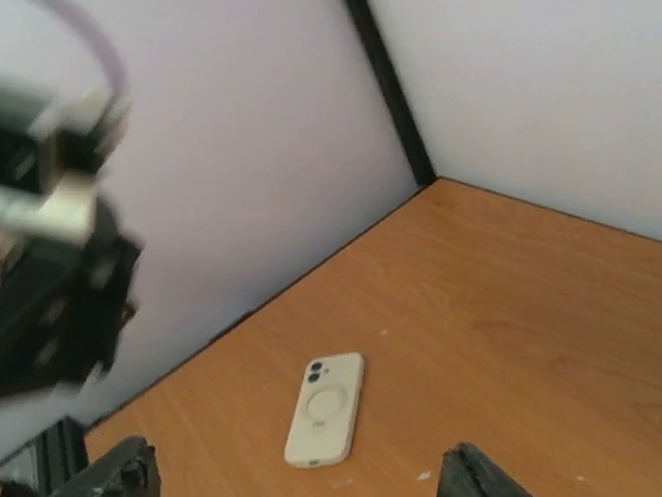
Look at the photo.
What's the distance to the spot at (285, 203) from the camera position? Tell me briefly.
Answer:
Somewhere near 956 millimeters.
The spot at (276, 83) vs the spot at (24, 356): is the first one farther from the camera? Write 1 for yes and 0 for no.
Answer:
1
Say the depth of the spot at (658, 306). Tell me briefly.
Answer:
599 millimeters.
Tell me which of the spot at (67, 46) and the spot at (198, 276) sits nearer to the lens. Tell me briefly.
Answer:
The spot at (67, 46).
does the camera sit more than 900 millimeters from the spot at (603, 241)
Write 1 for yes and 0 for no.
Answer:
0
